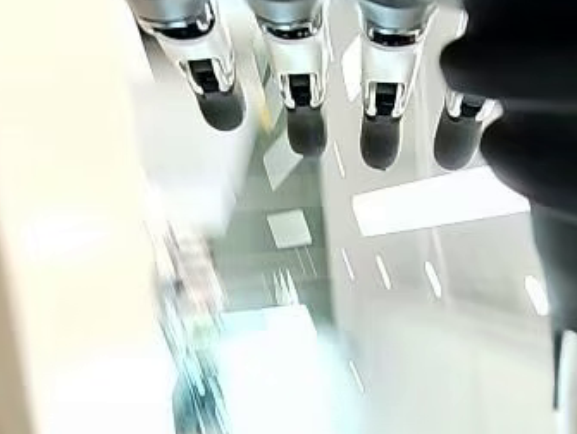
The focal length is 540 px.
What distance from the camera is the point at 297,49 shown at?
6.38 inches

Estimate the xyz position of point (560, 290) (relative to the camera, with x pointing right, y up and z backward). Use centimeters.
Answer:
(3.7, -1.0, -6.9)

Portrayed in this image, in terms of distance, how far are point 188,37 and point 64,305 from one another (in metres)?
0.176

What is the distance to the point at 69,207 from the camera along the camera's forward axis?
11.94 inches

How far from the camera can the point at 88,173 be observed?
36.7cm

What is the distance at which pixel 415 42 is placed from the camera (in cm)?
14.9

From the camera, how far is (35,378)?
0.723 ft

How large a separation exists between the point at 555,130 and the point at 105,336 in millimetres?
333

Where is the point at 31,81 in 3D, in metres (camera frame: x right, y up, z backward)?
(-0.114, 0.059, -0.264)

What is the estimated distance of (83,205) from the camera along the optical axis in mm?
341

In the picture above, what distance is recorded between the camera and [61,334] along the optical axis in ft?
0.816

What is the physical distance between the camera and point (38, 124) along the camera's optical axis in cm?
26.6

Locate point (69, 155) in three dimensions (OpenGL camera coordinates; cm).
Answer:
(-12.0, 3.2, -31.8)

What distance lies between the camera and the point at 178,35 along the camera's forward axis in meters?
0.129

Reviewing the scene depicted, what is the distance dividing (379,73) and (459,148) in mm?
36

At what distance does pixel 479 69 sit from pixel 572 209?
2.0cm

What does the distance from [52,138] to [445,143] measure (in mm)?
200
